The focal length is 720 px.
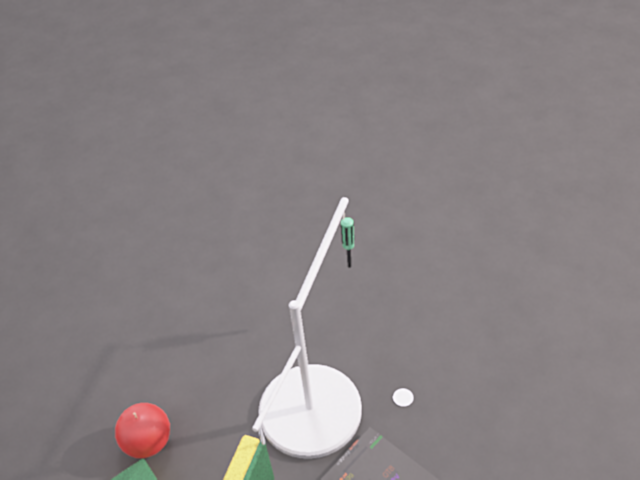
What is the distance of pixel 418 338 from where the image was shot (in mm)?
990

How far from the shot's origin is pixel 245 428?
35.96 inches

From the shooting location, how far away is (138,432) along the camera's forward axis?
0.857 metres

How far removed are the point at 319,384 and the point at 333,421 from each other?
57mm

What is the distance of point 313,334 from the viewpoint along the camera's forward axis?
1.007m

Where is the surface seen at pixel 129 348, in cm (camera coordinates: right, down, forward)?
(-26.6, 15.2, 101.2)

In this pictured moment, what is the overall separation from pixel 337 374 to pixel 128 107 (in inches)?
29.64

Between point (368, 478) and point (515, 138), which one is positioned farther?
point (515, 138)

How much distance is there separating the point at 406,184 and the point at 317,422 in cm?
46.7

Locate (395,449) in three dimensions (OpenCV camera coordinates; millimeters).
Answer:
(90, 251, 867)

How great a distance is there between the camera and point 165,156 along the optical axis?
4.266 ft

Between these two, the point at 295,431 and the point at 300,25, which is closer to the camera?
the point at 295,431

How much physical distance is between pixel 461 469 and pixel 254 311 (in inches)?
14.27

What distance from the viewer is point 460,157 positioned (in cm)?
124.3

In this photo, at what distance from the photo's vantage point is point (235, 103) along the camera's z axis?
1.397m

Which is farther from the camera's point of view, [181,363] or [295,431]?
[181,363]

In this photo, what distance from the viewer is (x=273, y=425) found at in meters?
0.898
